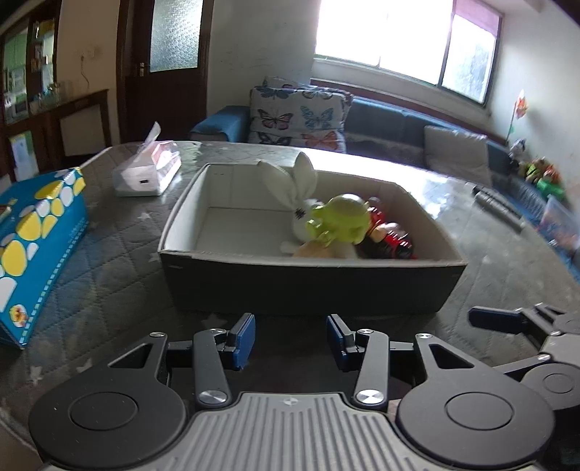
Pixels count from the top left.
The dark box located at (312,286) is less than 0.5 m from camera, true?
yes
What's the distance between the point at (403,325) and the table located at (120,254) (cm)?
32.6 cm
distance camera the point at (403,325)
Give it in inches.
9.8 in
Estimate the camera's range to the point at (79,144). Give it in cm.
184.4 cm
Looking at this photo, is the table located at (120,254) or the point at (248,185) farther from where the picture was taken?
the point at (248,185)
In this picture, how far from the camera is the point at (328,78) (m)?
2.074 m
